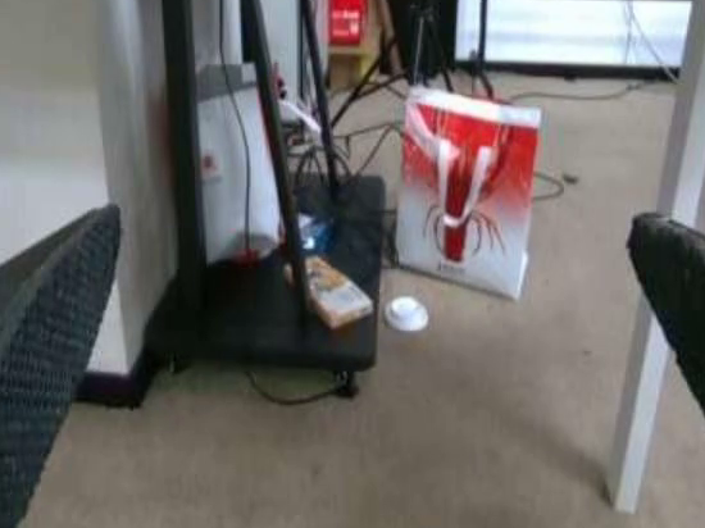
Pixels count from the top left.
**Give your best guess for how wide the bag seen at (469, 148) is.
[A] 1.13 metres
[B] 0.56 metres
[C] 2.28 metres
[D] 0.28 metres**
[D] 0.28 metres

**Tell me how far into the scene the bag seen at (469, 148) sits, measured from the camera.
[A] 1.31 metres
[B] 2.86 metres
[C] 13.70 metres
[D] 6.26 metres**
[A] 1.31 metres

